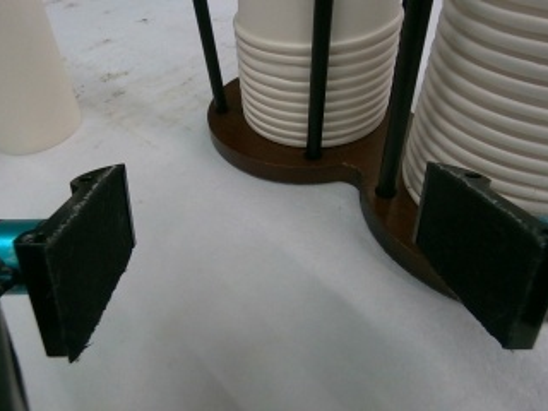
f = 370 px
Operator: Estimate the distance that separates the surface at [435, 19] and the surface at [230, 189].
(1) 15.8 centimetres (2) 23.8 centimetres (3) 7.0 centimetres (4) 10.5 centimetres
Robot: 2
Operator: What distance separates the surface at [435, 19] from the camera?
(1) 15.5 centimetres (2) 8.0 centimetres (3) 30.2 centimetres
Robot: 3
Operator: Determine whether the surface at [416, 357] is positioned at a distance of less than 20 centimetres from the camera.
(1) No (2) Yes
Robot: 2
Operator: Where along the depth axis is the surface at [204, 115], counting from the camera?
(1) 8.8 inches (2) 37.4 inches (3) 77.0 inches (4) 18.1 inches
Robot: 1
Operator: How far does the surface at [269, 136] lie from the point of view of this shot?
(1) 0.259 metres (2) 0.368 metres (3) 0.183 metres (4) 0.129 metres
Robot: 3
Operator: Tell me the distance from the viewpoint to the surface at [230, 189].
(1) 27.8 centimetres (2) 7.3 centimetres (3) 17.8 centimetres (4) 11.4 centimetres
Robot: 3
